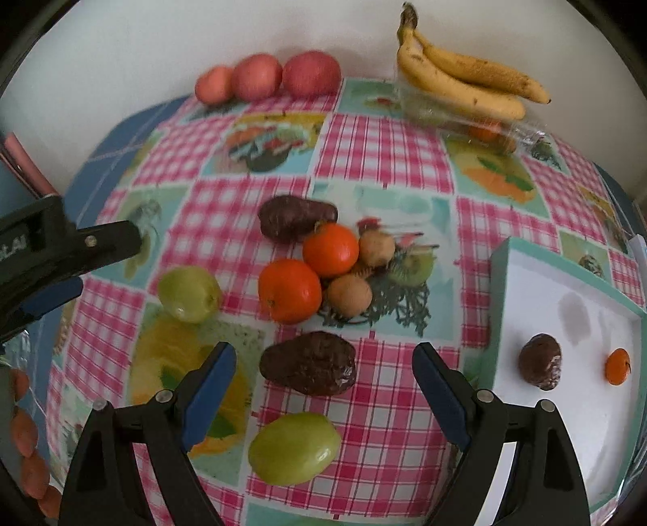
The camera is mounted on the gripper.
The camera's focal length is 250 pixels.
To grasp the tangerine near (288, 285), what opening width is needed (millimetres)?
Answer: About 37 mm.
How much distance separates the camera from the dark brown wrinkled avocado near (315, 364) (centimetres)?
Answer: About 12.3 cm.
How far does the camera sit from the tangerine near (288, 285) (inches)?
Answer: About 5.3 in.
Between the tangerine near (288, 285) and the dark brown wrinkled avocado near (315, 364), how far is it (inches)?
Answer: About 1.8 in.
